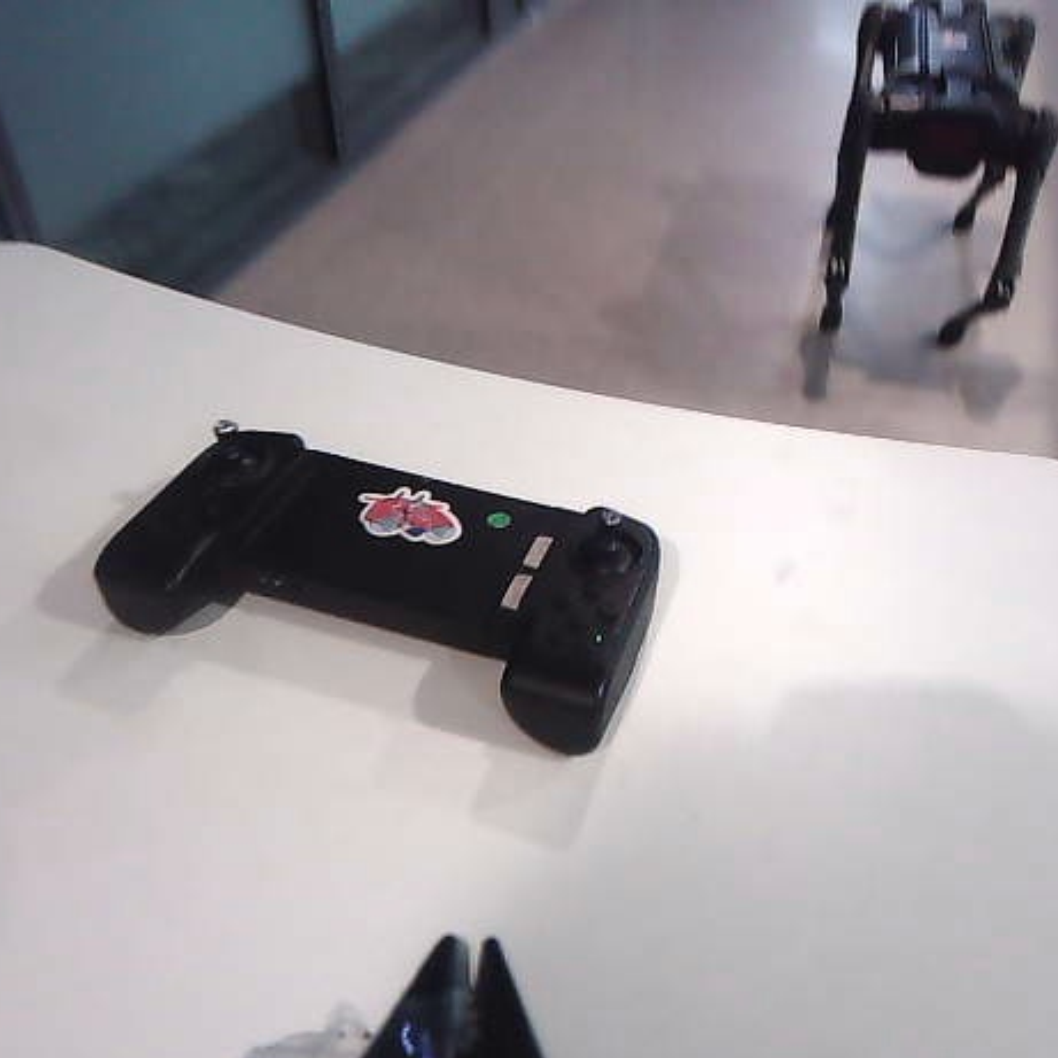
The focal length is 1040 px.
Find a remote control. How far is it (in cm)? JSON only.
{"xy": [538, 586], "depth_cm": 40.7}
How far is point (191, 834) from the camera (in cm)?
36.9
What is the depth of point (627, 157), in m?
2.516
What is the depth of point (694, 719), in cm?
40.7
